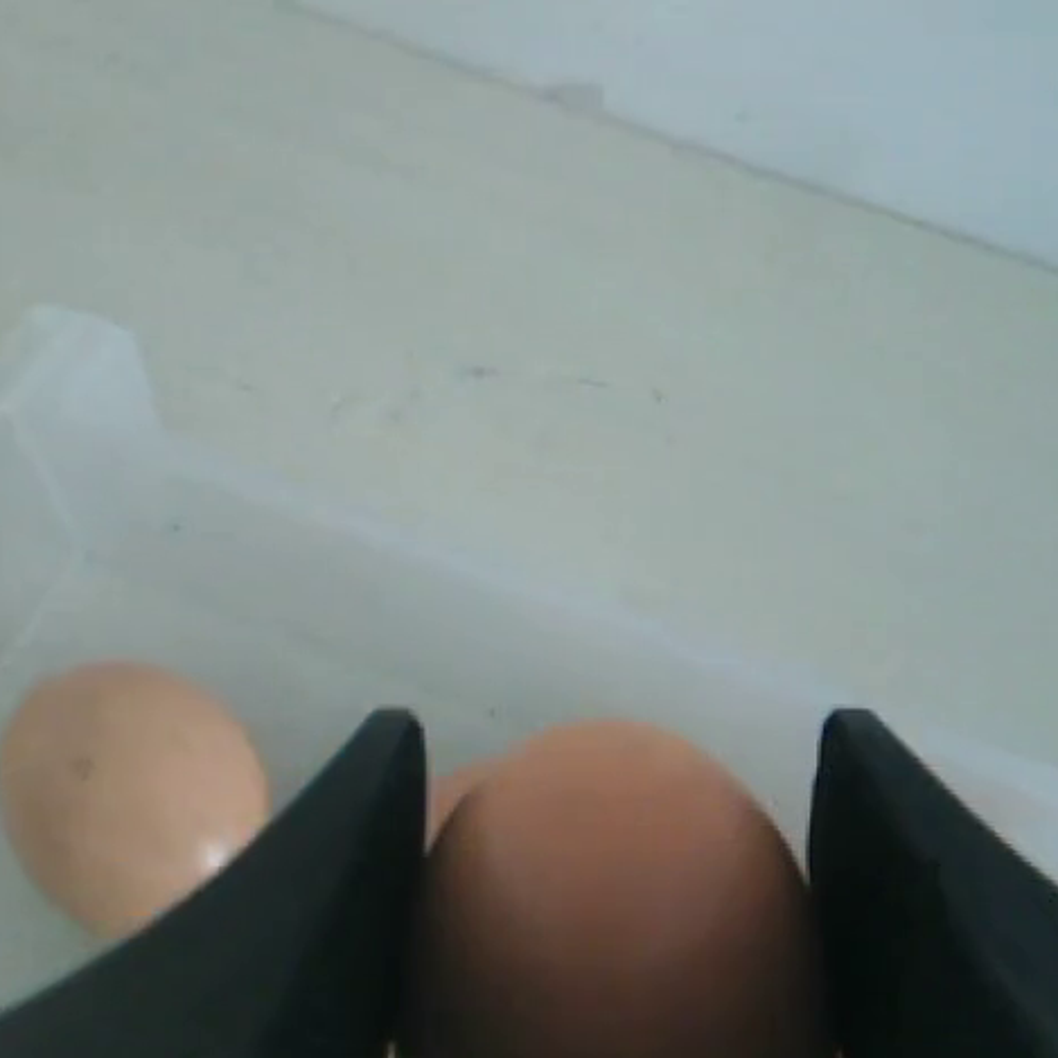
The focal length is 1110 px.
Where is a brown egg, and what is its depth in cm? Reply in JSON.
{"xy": [129, 779], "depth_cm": 20.5}
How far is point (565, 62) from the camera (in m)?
0.40
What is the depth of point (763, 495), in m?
0.32
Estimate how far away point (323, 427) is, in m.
0.31
